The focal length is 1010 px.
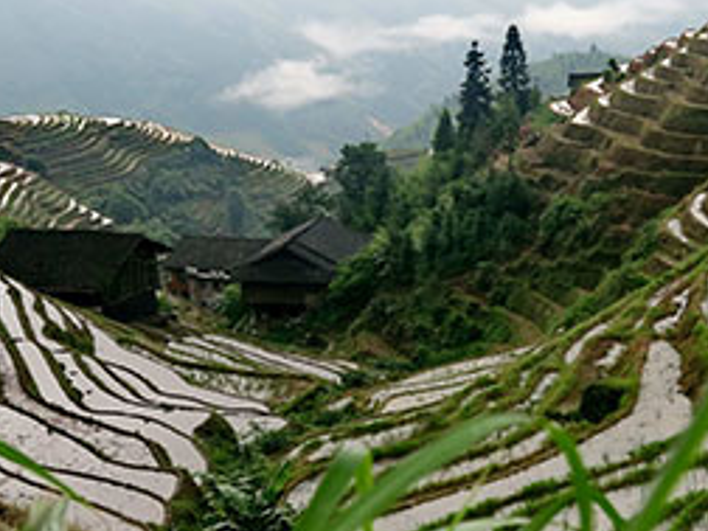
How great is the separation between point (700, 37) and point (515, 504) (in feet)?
171

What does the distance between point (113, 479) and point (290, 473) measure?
125 inches

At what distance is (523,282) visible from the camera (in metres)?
40.5

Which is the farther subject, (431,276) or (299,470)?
(431,276)

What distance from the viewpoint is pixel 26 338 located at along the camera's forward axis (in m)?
29.6

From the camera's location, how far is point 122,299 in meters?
42.4

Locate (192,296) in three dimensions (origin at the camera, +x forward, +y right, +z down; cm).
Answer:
(6031, -899, 173)

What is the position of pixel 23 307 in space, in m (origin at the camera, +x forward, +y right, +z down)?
(32.81, -9.82, 1.25)

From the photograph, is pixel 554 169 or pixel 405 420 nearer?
pixel 405 420

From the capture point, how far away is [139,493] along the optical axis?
1888 centimetres

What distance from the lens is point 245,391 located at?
32212 mm

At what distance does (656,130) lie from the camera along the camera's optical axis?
4384cm

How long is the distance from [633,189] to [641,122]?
787cm

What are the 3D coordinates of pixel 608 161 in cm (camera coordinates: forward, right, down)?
(4268, 1100, -450)

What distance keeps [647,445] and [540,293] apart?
25.9 m

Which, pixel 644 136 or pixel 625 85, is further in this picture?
pixel 625 85

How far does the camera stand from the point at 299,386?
107 feet

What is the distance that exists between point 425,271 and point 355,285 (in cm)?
373

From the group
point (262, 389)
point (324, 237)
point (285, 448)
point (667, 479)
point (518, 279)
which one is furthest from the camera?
point (324, 237)

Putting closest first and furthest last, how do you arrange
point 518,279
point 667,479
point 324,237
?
point 667,479, point 518,279, point 324,237

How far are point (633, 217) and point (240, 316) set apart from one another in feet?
66.4

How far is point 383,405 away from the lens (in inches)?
1045

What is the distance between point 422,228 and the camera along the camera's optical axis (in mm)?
44996
